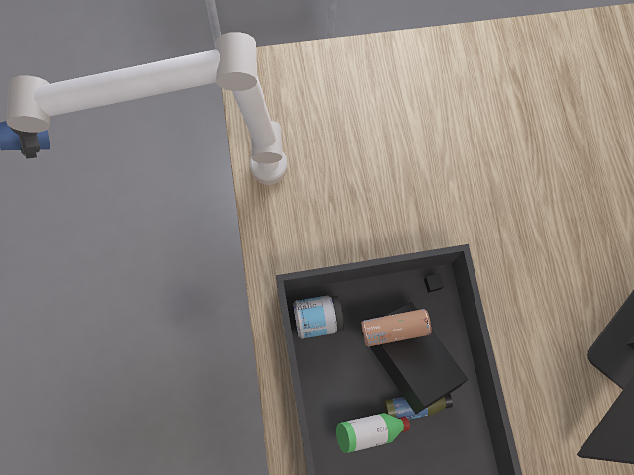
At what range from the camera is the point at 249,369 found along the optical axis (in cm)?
220.9

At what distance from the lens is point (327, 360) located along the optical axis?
4.883 ft

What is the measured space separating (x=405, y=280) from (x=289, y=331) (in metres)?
0.30

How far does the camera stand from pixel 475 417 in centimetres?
146.9

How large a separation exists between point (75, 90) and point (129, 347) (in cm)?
126.1

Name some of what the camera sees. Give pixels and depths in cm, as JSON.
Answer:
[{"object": "can", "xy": [396, 328], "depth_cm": 137.6}, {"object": "bottle", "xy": [369, 431], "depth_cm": 135.2}, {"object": "cube", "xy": [433, 282], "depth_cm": 150.8}, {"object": "box", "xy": [420, 367], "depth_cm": 140.2}]

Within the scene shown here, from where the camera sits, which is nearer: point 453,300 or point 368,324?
point 368,324

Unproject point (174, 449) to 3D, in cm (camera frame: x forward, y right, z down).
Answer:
(214.1, -43.4, 64.9)

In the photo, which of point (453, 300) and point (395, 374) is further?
point (453, 300)

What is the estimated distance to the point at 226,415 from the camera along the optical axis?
2.17m

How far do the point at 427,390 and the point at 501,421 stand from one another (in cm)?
15.3

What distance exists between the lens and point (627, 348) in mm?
1508

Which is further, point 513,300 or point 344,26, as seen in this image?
point 344,26

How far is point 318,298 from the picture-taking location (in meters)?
1.46

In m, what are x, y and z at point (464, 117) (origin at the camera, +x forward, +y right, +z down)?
(1.646, 0.345, -0.283)

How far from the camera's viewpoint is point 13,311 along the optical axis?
2.23m

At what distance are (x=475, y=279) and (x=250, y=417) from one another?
3.382 ft

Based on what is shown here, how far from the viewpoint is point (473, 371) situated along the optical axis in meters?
1.49
